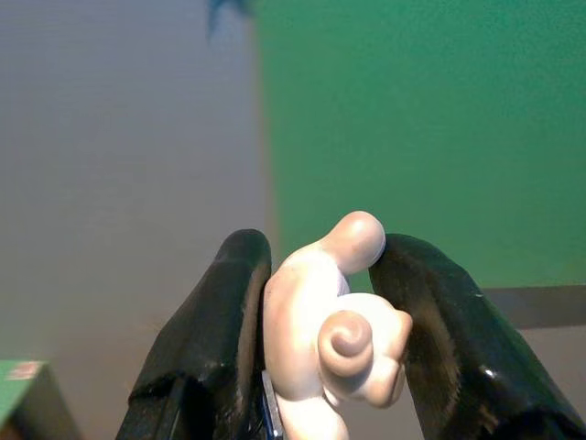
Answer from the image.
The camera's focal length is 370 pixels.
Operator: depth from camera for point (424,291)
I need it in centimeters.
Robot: It's roughly 7.2 cm from the lens.
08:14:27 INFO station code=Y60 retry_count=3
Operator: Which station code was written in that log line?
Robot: The station code was Y60.
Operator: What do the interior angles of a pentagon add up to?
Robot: They add up to 540 degrees.
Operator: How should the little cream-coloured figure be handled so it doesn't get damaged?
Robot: Hold it gently around its thicker body and avoid squeezing or pulling the parts that stick out.
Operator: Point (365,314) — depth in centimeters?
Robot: Around 7.2 cm.
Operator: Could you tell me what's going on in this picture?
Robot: Two black gripper fingers are around a small, smooth, cream-coloured figure, with a blurry grey and green background behind them.
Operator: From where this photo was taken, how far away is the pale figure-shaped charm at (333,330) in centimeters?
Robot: Around 6.7 cm.
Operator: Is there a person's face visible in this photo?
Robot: No, there is no person's face in view.
